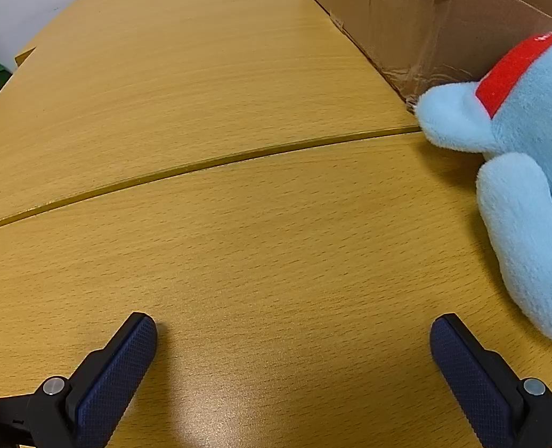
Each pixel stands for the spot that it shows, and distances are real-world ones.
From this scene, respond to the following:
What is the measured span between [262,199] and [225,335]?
0.064m

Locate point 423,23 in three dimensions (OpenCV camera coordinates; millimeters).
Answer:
(77, -107, 137)

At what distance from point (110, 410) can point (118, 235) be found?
8.9 cm

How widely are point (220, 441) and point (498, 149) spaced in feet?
0.506

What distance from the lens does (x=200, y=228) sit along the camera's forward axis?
0.464 feet

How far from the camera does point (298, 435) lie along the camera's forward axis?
0.299 ft

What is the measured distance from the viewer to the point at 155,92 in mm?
213

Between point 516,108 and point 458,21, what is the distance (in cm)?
6.5

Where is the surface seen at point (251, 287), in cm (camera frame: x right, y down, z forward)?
(-1.0, 2.4, 12.4)

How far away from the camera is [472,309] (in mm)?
112

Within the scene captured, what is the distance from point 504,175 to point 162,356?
14.2cm

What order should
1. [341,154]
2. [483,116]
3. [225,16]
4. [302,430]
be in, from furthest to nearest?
[225,16], [341,154], [483,116], [302,430]

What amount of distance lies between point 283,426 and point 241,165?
4.74 inches

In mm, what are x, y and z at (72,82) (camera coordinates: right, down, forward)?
(-194, -131, 244)

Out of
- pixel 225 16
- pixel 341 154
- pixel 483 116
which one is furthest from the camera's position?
pixel 225 16

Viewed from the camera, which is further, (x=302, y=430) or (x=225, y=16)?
(x=225, y=16)

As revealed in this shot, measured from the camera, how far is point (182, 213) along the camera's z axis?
147 millimetres

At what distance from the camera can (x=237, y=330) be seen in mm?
114

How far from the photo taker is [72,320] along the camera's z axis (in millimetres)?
116

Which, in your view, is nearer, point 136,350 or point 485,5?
point 136,350

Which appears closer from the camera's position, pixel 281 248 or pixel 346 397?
pixel 346 397

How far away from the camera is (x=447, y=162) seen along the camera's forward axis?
16.1cm

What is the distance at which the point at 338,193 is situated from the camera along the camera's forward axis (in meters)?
0.150
